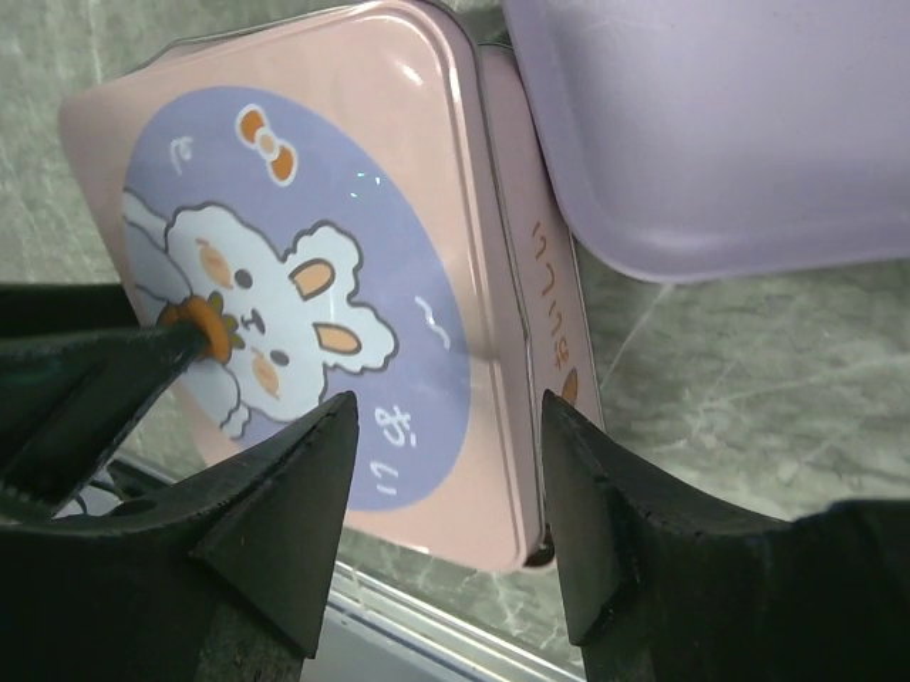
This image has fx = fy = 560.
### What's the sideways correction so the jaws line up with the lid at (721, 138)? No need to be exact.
right: 0.08 m

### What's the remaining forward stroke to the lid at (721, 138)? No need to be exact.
approximately 0.06 m

